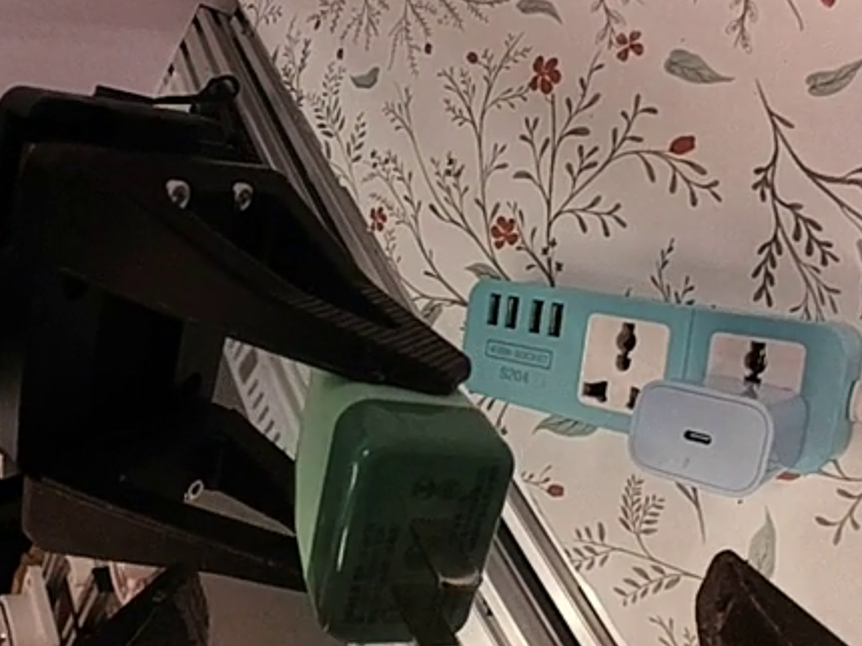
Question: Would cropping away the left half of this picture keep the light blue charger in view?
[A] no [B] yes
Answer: B

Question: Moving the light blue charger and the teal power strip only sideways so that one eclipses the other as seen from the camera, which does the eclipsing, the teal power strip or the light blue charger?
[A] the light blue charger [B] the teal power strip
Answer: A

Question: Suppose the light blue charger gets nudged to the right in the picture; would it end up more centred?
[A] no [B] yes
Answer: A

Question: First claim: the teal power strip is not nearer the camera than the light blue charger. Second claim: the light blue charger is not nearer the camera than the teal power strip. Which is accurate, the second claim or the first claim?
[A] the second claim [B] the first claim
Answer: B

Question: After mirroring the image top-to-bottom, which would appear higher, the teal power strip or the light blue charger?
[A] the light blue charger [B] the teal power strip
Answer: A

